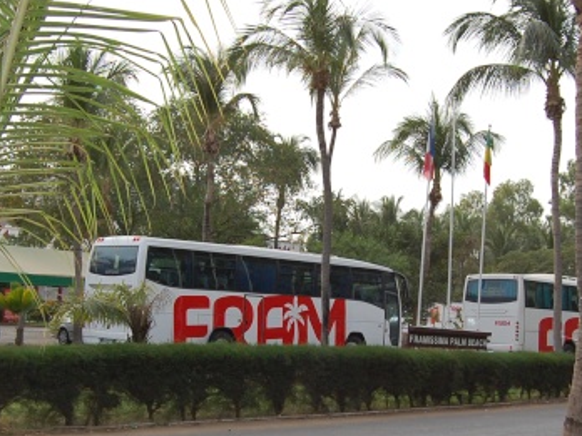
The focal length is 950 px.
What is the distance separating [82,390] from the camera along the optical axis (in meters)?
14.1

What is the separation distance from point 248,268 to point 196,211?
14.2 meters

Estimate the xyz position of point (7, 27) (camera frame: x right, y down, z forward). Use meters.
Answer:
(-0.79, -0.53, 2.72)

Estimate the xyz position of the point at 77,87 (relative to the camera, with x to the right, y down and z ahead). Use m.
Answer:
(-0.64, -0.39, 2.89)

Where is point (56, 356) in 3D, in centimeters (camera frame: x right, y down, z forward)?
(-339, 201, 1361)

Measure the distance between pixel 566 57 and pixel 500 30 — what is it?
1.70 m

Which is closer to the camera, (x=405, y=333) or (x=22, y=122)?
(x=22, y=122)

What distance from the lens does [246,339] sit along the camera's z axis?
23.8 meters

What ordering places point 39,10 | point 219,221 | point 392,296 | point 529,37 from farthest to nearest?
1. point 219,221
2. point 392,296
3. point 529,37
4. point 39,10

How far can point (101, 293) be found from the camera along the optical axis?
65.7 ft

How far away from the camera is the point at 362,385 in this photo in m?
18.2

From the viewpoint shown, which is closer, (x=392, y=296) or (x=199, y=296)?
(x=199, y=296)

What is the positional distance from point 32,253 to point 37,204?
29859 mm

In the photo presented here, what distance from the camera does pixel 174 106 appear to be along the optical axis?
2.79 metres

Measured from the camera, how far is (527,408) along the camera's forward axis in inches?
833

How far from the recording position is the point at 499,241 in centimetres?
6715

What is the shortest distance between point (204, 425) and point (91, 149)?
12648 millimetres

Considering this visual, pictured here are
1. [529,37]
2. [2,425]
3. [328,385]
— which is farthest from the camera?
[529,37]

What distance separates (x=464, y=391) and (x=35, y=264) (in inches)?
644

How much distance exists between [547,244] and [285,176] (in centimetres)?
3322

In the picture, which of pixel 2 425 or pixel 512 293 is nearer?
pixel 2 425

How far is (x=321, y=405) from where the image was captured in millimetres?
17666

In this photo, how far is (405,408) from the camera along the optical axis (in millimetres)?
19294
